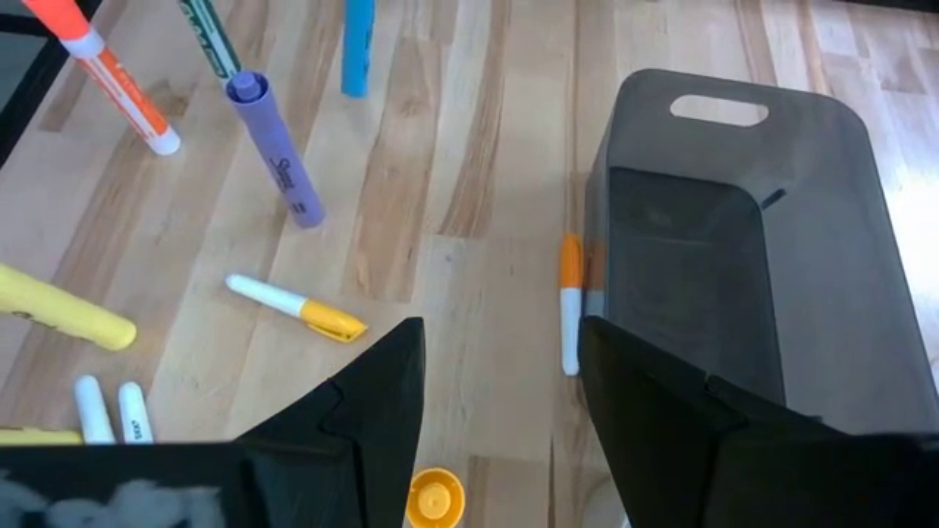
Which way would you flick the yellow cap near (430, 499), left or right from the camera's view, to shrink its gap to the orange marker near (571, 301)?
Right
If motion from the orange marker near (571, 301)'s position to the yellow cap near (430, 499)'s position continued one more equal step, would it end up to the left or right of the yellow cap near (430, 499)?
Left
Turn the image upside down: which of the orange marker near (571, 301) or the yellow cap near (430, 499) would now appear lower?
The orange marker
